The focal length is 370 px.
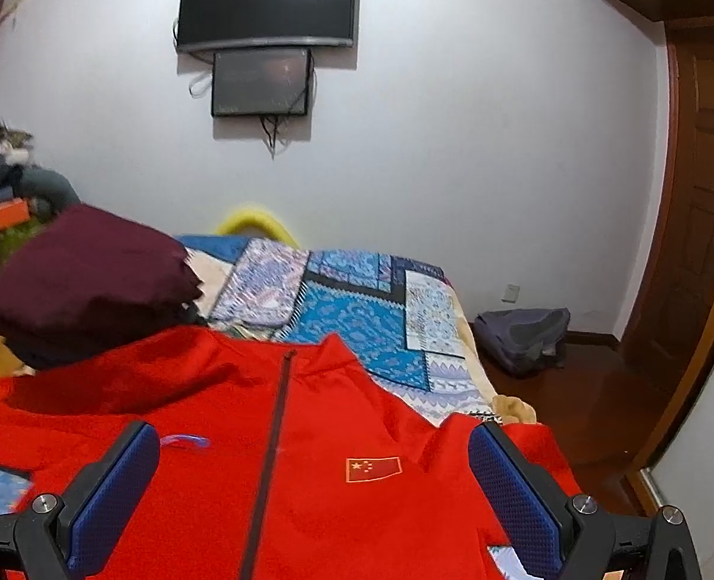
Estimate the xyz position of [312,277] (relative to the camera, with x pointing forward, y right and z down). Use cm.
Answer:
(77.4, -9.4, -2.7)

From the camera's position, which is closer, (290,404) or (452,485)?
(452,485)

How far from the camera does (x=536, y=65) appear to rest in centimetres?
126.6

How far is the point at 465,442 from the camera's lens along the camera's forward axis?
377mm

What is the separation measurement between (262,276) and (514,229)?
126.4cm

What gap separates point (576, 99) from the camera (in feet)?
4.330

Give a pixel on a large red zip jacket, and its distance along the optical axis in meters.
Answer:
(322, 501), 0.298 meters

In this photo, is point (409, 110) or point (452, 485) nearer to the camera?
point (452, 485)

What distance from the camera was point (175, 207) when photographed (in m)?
1.465

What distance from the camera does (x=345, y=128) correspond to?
1.384 metres

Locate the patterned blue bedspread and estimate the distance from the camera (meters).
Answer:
(358,316), 0.725 meters

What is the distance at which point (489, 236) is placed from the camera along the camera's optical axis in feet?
5.221

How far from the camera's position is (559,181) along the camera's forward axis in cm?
148.5

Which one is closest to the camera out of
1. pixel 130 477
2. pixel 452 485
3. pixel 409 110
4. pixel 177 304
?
pixel 130 477

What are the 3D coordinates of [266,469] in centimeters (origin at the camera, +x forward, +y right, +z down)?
(32.9, -8.8, 17.9)

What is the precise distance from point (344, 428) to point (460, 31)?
1.561 metres

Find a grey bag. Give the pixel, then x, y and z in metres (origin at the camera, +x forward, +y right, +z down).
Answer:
(525, 334), at (1.458, 0.730, 0.175)

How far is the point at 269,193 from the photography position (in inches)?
58.21

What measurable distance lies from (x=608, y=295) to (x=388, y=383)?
184.2 centimetres

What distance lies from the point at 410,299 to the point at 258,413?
18.77 inches
